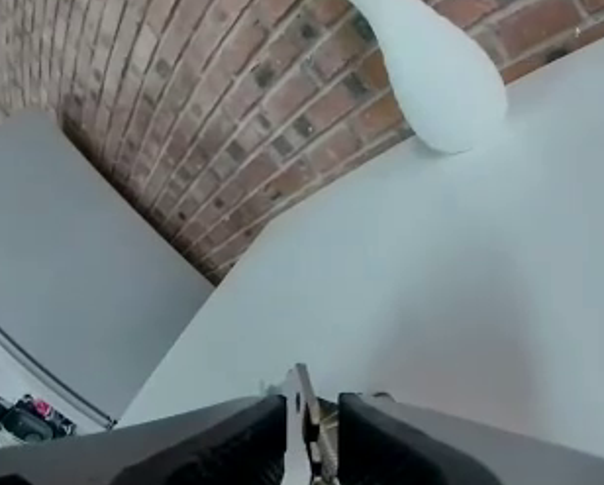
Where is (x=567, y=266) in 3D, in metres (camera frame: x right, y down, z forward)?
(0.138, 0.012, 0.123)

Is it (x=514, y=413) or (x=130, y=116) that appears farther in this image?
(x=130, y=116)

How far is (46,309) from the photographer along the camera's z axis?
62.6cm

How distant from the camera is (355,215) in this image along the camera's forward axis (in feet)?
1.220

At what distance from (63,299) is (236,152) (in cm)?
60.6

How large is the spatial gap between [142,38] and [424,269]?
27.46 inches

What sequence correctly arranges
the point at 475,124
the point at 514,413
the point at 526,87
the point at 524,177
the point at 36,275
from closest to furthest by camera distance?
1. the point at 514,413
2. the point at 524,177
3. the point at 475,124
4. the point at 526,87
5. the point at 36,275

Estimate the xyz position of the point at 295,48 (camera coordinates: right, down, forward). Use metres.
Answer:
(-0.012, -0.312, 0.427)

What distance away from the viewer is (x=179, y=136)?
0.670 m

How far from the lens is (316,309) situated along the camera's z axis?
0.277m

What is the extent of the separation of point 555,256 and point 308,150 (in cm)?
47.6

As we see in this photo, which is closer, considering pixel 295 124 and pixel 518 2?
pixel 518 2

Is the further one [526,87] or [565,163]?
[526,87]

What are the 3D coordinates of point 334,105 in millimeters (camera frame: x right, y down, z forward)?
(54, -230, 469)

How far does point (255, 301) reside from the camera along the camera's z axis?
1.306 ft

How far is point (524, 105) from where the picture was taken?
0.259m

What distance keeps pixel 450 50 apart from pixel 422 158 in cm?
14.0

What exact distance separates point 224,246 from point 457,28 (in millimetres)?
822

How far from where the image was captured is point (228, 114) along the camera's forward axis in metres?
0.571

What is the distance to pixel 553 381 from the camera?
9.4 cm

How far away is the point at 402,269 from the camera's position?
0.741ft

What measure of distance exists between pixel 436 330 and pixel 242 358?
217 mm

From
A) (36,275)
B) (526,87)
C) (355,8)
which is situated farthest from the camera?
(36,275)
